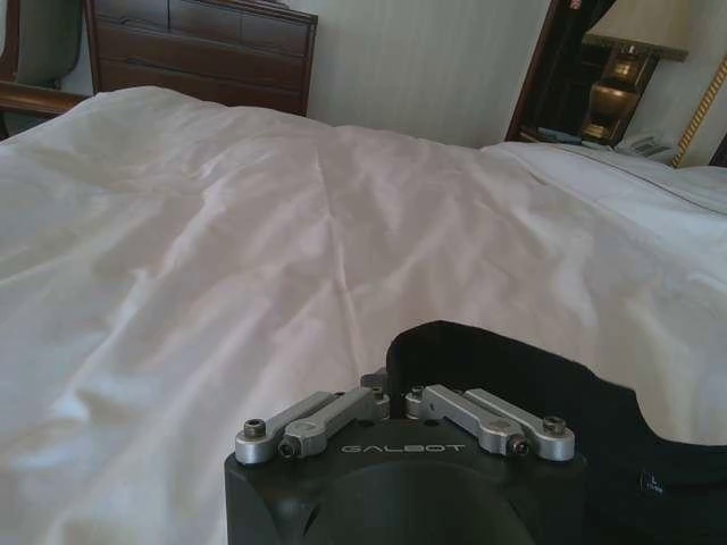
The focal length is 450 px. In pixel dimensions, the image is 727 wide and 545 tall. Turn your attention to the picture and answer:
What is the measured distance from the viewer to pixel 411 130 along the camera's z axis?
128.46 inches

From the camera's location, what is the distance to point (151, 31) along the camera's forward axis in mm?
2300

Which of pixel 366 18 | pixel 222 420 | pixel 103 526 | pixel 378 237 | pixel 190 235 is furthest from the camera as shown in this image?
pixel 366 18

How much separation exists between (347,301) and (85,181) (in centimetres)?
40.9

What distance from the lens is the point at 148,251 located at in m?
0.47

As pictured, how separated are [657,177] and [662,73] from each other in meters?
1.48

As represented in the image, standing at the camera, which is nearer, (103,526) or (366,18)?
(103,526)

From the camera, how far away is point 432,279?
54.0 centimetres

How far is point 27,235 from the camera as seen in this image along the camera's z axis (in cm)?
44.3

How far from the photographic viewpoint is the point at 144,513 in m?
0.25

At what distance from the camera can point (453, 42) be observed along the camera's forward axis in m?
3.03

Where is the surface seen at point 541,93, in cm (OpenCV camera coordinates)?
(122.4, -129.1, 310.5)

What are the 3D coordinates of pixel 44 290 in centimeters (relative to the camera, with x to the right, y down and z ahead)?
(-27.5, 1.0, 38.0)

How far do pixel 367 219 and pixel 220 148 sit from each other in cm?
36.6

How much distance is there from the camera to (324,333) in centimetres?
39.9

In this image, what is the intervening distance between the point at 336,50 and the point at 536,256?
8.973ft
